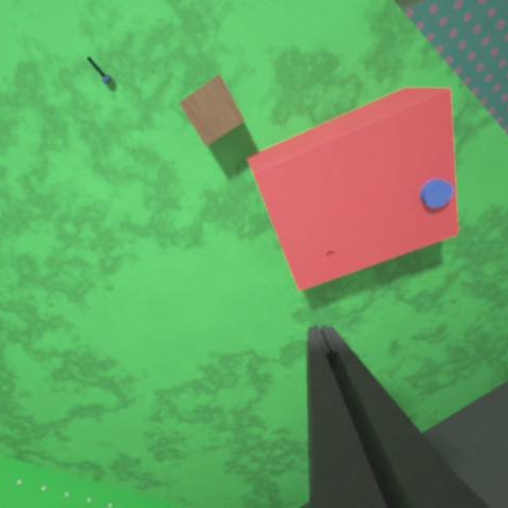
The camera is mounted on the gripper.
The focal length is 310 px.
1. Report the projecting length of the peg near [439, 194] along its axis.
1.0 cm.
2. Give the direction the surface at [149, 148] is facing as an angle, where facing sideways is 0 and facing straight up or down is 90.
90°.
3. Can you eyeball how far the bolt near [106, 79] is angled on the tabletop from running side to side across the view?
54°.
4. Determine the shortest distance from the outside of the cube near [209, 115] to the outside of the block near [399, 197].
3.9 cm.
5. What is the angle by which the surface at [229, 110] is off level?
0°.
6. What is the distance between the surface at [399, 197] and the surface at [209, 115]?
19.7 cm.
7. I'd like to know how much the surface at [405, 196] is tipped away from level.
0°.
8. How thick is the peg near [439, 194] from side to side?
2.5 cm.
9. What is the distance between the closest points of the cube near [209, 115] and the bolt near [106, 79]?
6.9 cm.
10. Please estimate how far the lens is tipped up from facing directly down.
30°.
